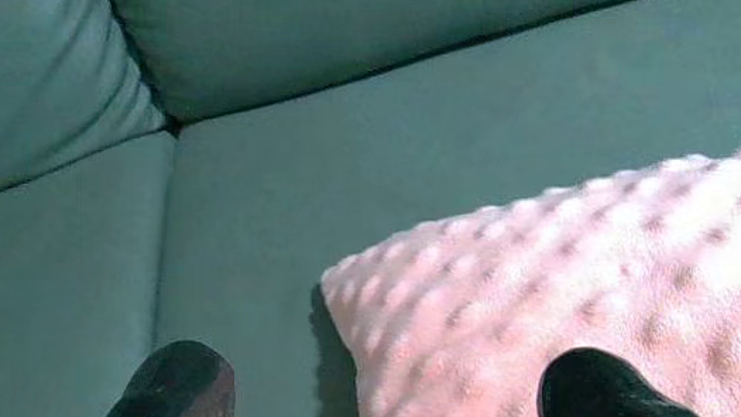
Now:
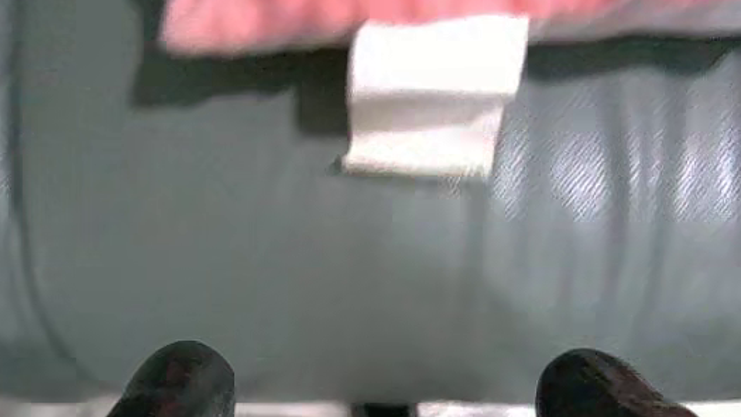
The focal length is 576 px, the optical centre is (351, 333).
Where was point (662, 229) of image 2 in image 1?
out of view
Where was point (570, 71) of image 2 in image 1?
out of view
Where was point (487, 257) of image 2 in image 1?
out of view
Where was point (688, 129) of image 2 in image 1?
out of view
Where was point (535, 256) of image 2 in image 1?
out of view
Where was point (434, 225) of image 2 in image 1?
out of view
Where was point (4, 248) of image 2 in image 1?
out of view
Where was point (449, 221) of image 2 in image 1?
out of view
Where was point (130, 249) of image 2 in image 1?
out of view
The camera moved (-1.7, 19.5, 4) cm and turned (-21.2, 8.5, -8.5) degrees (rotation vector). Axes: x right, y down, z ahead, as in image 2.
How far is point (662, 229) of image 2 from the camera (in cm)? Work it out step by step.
Same point in image 1: out of view, so can't triangulate
Depth by eye ≈ 19.5 cm
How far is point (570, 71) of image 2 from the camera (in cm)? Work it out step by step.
Same point in image 1: out of view, so can't triangulate
Depth by eye ≈ 19.6 cm
